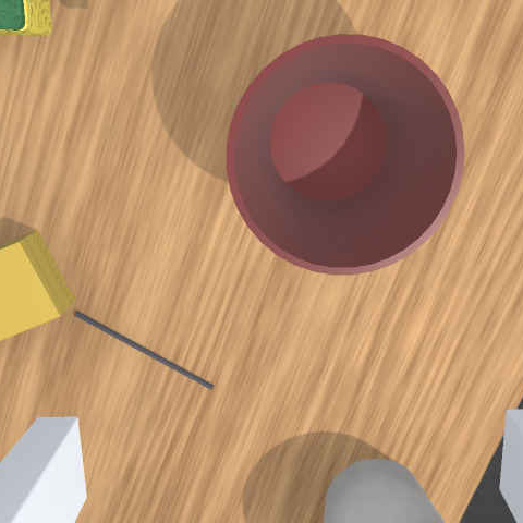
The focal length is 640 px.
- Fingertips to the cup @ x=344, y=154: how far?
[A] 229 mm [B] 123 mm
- A
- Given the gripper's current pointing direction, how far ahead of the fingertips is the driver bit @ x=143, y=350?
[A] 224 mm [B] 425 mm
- A
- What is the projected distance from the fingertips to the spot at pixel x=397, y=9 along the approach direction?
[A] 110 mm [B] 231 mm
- B
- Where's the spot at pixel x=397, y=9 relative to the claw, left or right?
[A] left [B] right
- B
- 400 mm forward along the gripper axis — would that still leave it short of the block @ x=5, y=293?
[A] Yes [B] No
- B
